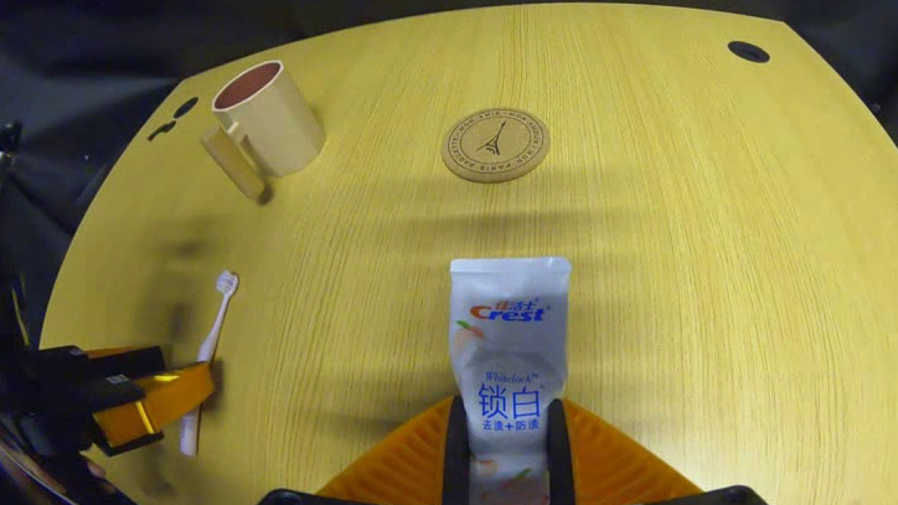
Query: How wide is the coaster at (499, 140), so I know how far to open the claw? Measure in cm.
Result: My estimate is 9.4cm.
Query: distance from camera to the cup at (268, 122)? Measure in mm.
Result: Roughly 303mm from the viewpoint.
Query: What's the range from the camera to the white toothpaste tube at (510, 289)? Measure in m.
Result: Looks like 0.146m.
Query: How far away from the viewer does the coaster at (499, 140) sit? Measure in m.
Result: Around 0.347m.
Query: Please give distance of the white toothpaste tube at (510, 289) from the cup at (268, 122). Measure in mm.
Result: Straight line: 300mm.
